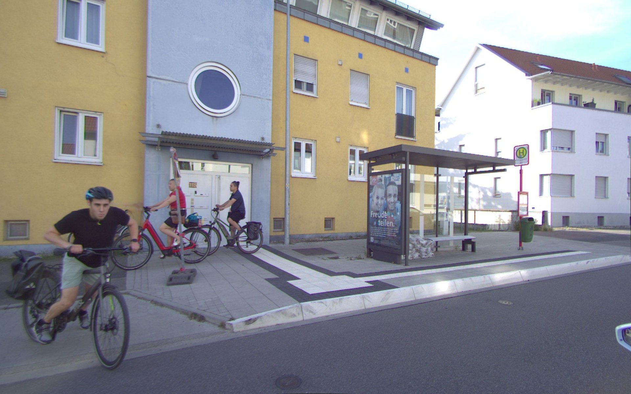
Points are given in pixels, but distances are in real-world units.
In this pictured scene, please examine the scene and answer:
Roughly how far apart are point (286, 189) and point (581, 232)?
14.2 m

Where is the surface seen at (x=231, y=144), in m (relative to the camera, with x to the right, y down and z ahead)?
(-2.47, -1.52, 9.27)

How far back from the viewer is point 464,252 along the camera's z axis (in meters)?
8.53

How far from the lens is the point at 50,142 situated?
7.83 m

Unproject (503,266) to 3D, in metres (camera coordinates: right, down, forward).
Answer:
(3.85, 1.34, 6.71)

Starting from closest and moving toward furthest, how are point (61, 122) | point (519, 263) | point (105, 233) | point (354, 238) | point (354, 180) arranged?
1. point (105, 233)
2. point (519, 263)
3. point (61, 122)
4. point (354, 238)
5. point (354, 180)

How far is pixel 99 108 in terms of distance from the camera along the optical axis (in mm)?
8241

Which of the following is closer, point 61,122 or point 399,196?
point 399,196

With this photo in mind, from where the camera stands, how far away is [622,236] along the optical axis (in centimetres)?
1387

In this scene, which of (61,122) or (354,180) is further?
(354,180)

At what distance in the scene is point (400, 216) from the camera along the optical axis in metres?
7.23

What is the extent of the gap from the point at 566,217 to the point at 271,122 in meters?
20.5

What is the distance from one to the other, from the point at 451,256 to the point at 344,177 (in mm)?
5305

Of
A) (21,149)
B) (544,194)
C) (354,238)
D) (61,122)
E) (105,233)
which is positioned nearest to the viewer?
(105,233)

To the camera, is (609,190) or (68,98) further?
(609,190)

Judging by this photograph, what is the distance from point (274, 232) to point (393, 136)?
6448 mm

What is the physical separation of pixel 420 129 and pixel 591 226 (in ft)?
40.7

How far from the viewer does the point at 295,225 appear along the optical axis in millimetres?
11199

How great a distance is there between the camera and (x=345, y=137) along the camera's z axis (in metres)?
12.3

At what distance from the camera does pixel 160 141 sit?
8433 mm

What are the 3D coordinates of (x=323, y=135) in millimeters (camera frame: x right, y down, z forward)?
(196, -2230, 11723)

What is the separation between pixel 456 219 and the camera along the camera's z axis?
18.2 m

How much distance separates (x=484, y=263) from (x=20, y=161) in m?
10.7
